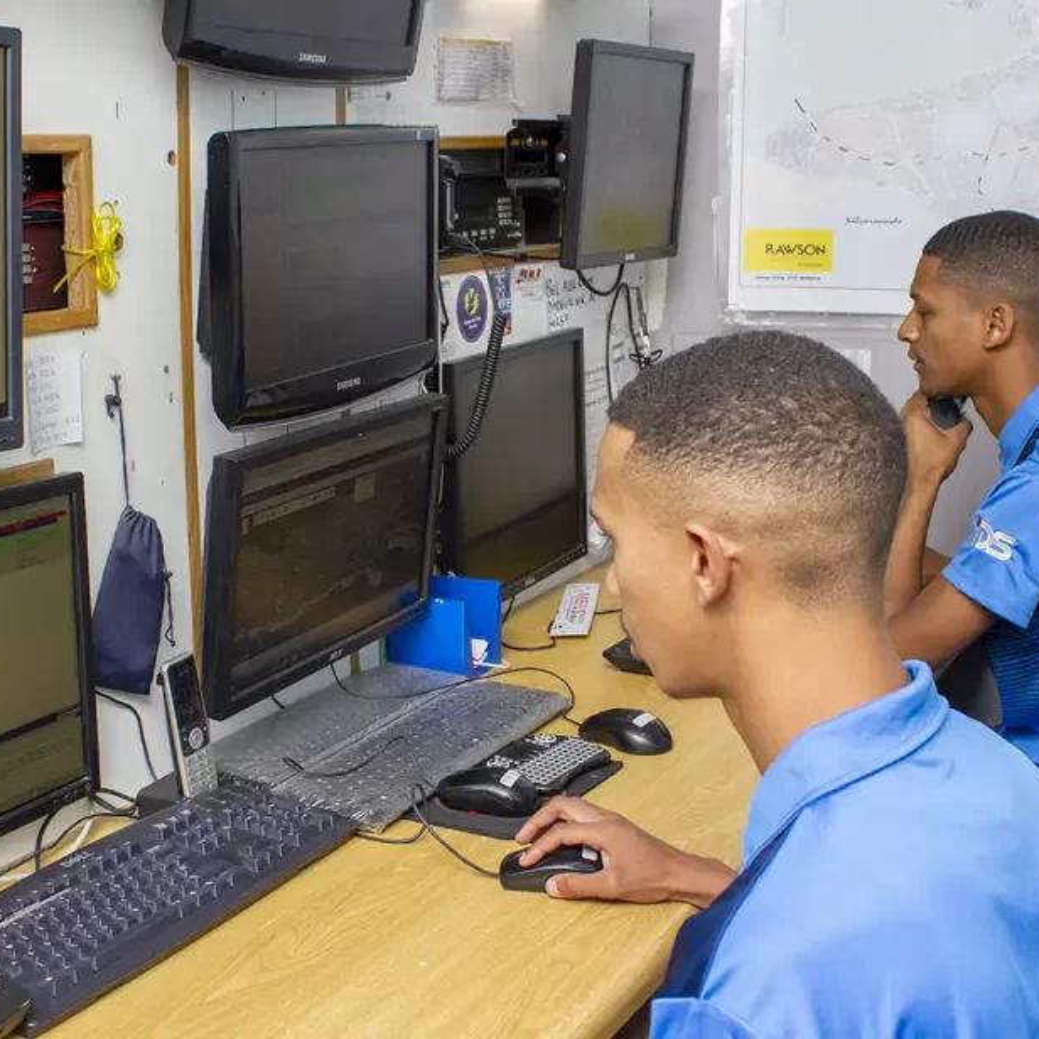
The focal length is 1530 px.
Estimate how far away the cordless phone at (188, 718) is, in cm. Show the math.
Edge pixels: (176, 657), (199, 795)
Physical span parallel to the image plane ≈ 17.6 cm
Apparent span = √((199 - 176)² + (795 - 657)²) = 140 px
Depth = focal length × physical span / apparent span = 1530 × 17.6 / 140 = 192.3 cm
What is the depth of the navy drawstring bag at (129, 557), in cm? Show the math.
Edge pixels: (119, 375), (119, 692)
Physical span parallel to the image plane ≈ 39.1 cm
Apparent span = 692 - 375 = 317 px
Depth = focal length × physical span / apparent span = 1530 × 39.1 / 317 = 188.7 cm
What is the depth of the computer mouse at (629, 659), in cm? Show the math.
Edge pixels: (624, 638), (650, 675)
Physical span parallel to the image plane ≈ 7.4 cm
Apparent span = √((650 - 624)² + (675 - 638)²) = 45 px
Depth = focal length × physical span / apparent span = 1530 × 7.4 / 45 = 251.6 cm
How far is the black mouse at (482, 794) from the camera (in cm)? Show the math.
Edge pixels: (437, 785), (542, 799)
Physical span parallel to the image plane ≈ 13.3 cm
Apparent span = √((542 - 437)² + (799 - 785)²) = 106 px
Depth = focal length × physical span / apparent span = 1530 × 13.3 / 106 = 192.0 cm
